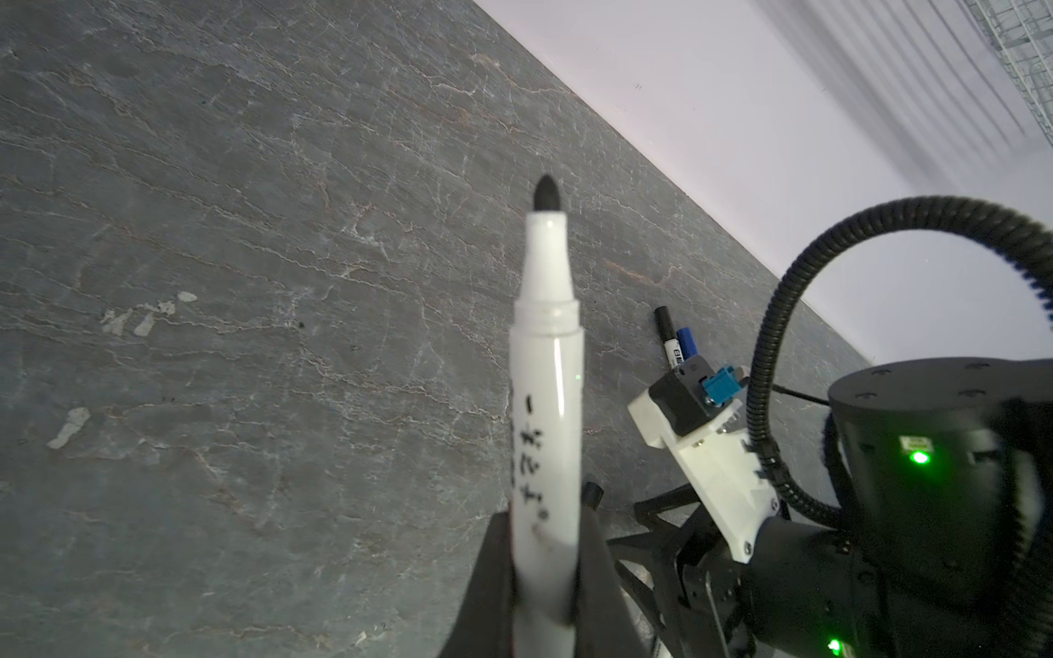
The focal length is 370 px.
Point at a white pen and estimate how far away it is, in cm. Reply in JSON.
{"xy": [546, 336], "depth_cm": 6.3}
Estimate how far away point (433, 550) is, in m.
0.218
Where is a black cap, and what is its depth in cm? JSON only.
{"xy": [667, 334], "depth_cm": 37.5}
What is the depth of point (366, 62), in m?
0.310
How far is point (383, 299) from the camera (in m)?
0.252
